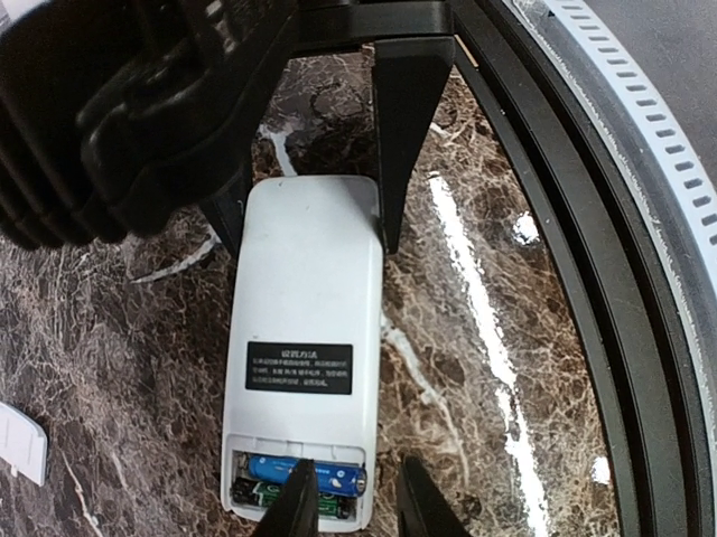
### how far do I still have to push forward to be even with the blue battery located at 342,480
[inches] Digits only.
0.3

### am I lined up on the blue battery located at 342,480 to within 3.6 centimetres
yes

